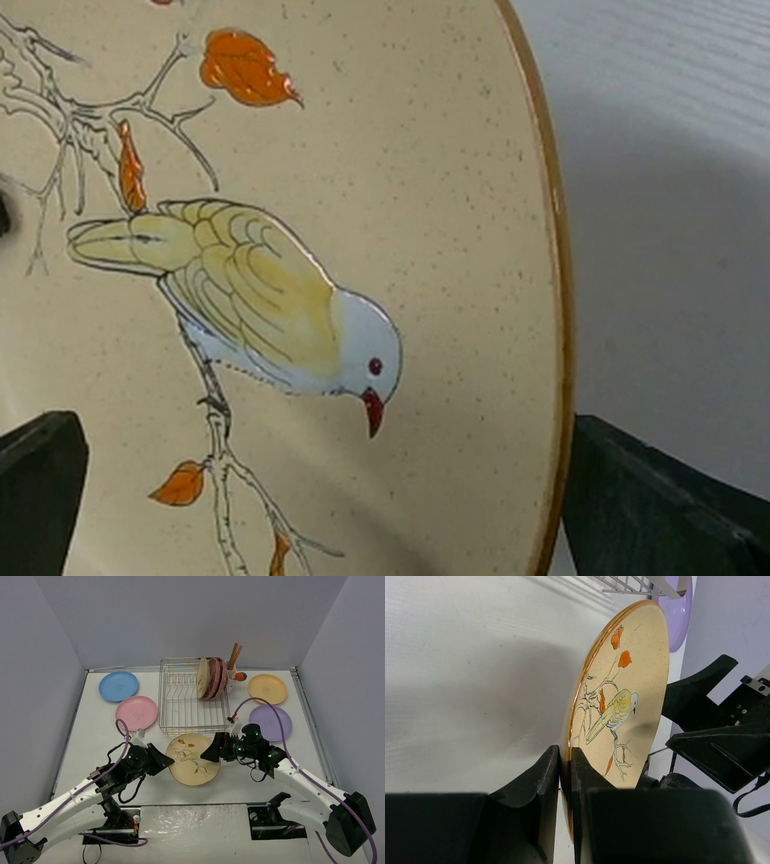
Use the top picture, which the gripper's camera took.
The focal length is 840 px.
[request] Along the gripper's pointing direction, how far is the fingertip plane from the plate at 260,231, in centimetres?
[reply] approximately 4.1 centimetres
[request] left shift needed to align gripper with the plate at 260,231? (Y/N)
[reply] Y
